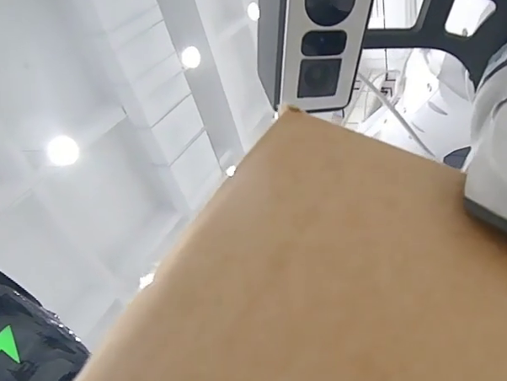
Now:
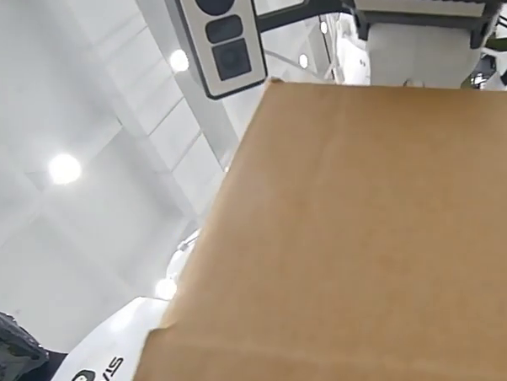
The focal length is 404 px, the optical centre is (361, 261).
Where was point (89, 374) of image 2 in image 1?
out of view
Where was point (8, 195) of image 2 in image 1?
[1, 172]
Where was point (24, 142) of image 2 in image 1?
[25, 120]
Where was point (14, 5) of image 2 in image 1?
out of view
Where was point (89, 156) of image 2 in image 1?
[89, 141]
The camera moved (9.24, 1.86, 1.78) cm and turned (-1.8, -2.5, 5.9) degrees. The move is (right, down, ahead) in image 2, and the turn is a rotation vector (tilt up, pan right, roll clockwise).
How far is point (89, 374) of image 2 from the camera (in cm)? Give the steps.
In image 1: out of view, so can't triangulate
Depth by eye ≈ 38.8 cm
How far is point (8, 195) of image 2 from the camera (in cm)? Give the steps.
In image 1: (1, 172)
Lens distortion: too large to triangulate
Depth by eye ≈ 354.3 cm
